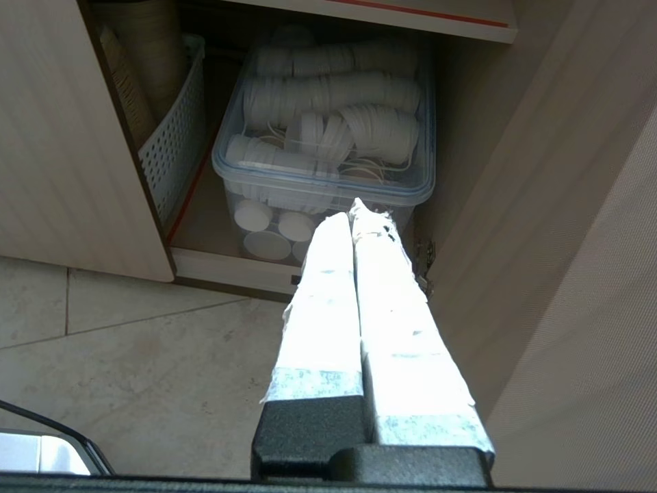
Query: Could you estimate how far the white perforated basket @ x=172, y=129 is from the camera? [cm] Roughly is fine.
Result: Approximately 70 centimetres.
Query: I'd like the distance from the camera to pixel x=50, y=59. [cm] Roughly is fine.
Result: Approximately 41 centimetres.
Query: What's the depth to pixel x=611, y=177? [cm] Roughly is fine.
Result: Approximately 29 centimetres.
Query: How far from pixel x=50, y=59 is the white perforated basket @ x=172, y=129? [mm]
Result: Approximately 288 millimetres.
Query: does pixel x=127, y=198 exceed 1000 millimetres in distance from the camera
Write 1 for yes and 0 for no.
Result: 0
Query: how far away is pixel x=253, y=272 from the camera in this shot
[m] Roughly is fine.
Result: Approximately 0.74 metres.
